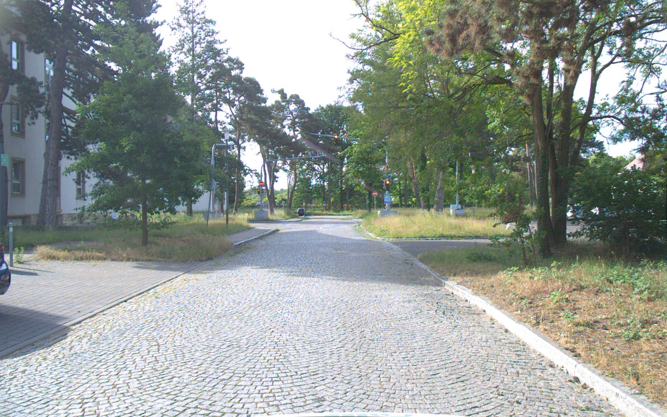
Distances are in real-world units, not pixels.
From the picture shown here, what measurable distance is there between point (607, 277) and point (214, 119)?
2202 inches

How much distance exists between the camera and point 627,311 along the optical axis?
21.5 ft

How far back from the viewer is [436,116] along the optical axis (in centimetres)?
1464

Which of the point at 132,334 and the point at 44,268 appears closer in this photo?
the point at 132,334

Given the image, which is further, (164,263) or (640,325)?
(164,263)

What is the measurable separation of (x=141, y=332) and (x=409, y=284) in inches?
232

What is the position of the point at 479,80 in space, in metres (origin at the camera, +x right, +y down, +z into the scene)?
(4.03, -3.40, 16.08)

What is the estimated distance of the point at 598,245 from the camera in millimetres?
14927

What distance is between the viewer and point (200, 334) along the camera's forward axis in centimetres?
684

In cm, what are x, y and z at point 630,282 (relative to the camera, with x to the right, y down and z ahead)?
(410, 104, 789)

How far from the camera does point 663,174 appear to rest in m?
12.8

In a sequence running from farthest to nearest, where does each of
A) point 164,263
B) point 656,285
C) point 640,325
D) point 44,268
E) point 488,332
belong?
1. point 164,263
2. point 44,268
3. point 656,285
4. point 488,332
5. point 640,325

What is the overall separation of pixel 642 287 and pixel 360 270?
22.6 feet

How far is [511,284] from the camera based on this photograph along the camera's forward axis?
9.18m

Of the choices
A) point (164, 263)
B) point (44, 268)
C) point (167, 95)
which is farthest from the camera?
point (167, 95)

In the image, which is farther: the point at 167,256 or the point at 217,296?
the point at 167,256

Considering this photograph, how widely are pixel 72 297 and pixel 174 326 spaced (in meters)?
3.94

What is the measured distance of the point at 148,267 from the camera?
50.6 ft

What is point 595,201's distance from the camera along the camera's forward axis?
13.3 metres

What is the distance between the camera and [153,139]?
20.5 meters

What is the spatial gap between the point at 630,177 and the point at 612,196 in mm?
571

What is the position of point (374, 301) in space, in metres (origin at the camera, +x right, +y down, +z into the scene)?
(0.58, 1.49, 9.16)

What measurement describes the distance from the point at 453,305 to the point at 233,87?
2220 inches
